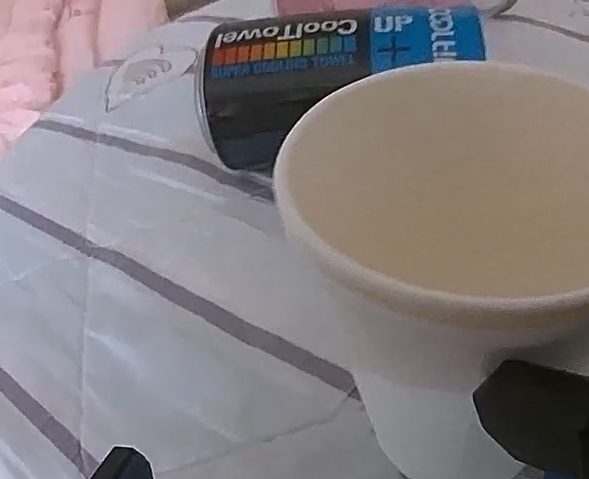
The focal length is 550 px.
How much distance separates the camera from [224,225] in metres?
0.223

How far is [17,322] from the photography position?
0.210m

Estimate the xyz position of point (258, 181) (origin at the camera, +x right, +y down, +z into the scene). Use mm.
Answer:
(-16, -25, 238)

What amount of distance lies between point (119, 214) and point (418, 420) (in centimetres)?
17.8

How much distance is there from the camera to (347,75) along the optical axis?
0.634ft

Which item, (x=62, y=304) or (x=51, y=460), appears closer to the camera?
(x=51, y=460)

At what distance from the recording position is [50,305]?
0.212 metres

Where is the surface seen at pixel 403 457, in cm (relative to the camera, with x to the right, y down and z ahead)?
(2.7, 5.4, 12.8)

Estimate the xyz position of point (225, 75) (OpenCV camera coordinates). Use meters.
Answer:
(-0.026, -0.062, 0.203)

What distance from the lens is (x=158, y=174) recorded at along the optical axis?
0.255 metres

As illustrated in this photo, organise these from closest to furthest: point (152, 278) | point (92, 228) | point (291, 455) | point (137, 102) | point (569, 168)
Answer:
point (569, 168) < point (291, 455) < point (152, 278) < point (92, 228) < point (137, 102)

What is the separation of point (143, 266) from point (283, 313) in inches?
2.55

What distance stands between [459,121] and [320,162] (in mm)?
33

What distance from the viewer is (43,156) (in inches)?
11.43

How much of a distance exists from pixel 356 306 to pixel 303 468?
0.290ft

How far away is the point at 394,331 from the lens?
0.260 ft

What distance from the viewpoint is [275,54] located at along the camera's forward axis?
200mm

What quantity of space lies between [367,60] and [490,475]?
0.143 m

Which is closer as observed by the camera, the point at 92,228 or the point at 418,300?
the point at 418,300

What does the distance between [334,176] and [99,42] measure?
992 millimetres

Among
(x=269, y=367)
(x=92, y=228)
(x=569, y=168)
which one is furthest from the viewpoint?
(x=92, y=228)

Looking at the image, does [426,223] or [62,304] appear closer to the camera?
[426,223]

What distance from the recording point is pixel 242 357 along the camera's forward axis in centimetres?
17.9
